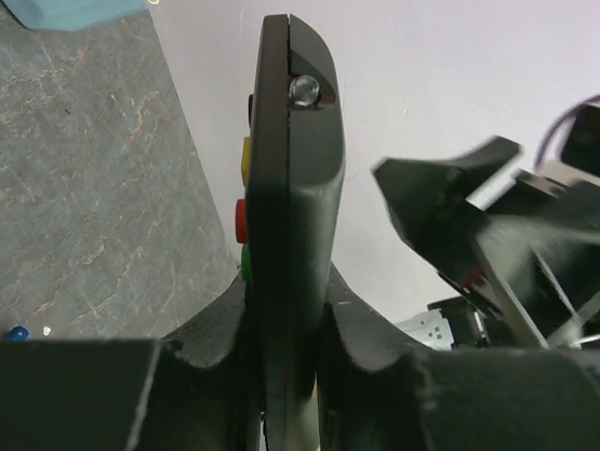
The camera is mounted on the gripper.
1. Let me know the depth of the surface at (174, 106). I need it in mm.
Maybe 670mm.
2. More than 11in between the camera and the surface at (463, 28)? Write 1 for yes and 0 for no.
1
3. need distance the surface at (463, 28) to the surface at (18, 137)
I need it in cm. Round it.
I get 66cm.
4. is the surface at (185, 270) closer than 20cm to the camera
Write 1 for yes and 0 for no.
0
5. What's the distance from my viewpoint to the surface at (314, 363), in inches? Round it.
4in, roughly.
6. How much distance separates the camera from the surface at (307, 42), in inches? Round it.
Estimated at 3in.
